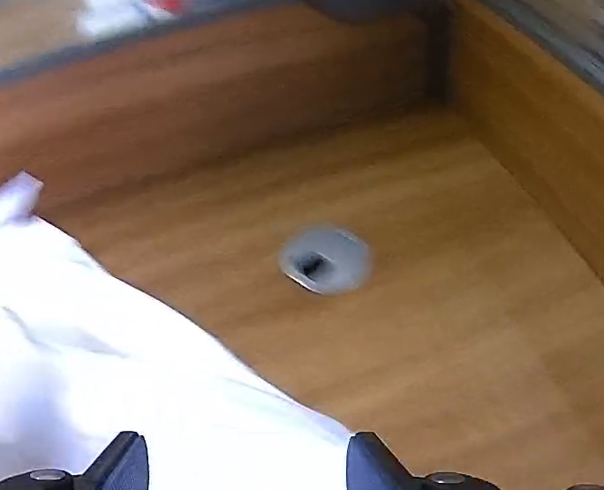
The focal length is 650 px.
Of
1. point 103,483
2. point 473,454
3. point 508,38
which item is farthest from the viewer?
point 508,38

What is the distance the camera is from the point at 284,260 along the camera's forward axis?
48.9cm

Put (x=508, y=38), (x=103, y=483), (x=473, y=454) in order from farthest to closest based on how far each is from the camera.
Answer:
(x=508, y=38) > (x=473, y=454) > (x=103, y=483)

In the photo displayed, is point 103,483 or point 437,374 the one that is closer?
point 103,483

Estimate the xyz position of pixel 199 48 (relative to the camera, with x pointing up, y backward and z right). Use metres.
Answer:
(0.161, -0.513, -0.082)

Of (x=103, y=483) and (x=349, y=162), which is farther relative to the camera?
(x=349, y=162)

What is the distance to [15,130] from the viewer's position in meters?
0.495

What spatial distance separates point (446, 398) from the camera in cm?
39.0

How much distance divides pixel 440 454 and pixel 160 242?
0.276m

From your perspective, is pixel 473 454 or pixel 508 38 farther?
pixel 508 38

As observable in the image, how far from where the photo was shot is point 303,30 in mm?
533

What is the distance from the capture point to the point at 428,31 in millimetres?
570

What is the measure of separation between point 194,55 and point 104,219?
0.522ft

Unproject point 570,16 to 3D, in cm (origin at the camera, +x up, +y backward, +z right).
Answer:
(16.1, -41.4, 19.0)

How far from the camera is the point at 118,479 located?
0.099 meters

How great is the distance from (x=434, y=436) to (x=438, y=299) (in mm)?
107

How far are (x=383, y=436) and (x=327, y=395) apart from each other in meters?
0.046

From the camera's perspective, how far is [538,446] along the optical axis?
0.359m

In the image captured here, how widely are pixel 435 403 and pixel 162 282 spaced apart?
0.221m

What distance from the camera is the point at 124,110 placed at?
52.2cm

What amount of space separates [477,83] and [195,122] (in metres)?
0.248

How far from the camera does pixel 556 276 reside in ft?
1.475

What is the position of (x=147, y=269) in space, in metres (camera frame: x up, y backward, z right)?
(-0.019, -0.493, -0.119)
